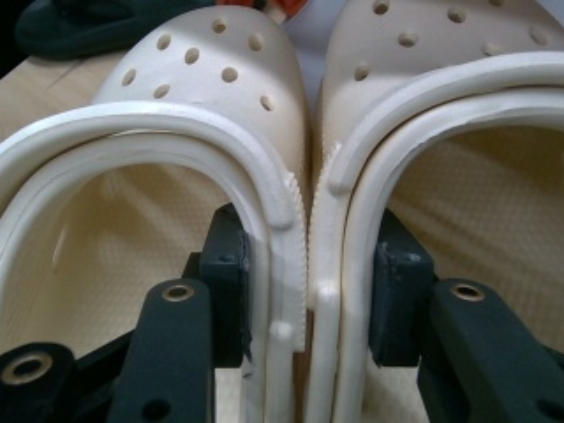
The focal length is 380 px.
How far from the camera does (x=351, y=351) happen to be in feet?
0.284

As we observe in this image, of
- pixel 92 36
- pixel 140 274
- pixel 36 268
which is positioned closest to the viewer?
pixel 36 268

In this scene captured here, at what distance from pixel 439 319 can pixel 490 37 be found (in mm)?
91

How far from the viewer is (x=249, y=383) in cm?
9.1

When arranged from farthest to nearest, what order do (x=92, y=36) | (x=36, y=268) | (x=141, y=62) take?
(x=92, y=36)
(x=141, y=62)
(x=36, y=268)

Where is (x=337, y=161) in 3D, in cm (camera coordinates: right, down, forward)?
(1.2, -1.1, 8.2)

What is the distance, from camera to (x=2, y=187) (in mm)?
88

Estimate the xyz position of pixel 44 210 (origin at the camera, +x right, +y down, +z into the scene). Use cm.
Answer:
(-6.1, 0.0, 9.6)

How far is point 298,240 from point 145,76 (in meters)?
0.093

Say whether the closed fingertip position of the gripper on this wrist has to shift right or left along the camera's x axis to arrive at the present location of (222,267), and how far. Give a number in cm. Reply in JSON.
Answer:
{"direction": "left", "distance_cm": 1.7}

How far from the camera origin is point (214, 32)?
0.503 feet

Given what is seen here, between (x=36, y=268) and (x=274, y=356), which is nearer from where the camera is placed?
(x=274, y=356)

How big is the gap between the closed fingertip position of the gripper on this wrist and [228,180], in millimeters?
34

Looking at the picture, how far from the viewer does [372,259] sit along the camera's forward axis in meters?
0.084

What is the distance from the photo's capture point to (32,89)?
1.191 feet

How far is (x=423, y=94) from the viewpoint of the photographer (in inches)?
3.07

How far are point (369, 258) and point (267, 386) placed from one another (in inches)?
1.55

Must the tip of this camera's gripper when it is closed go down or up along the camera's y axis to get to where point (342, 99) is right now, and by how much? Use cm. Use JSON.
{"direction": "up", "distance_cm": 4.3}

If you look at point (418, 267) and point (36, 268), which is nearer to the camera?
point (418, 267)

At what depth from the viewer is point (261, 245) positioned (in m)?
0.087

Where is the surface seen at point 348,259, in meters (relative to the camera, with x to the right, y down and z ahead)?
(0.014, 0.011, 0.085)

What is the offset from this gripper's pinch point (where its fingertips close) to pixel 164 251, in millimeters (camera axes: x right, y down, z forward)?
(-59, 10, 62)

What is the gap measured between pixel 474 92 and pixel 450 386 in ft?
0.185

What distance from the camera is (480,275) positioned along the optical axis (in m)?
0.154

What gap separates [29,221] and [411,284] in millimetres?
92

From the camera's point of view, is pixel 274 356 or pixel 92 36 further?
pixel 92 36
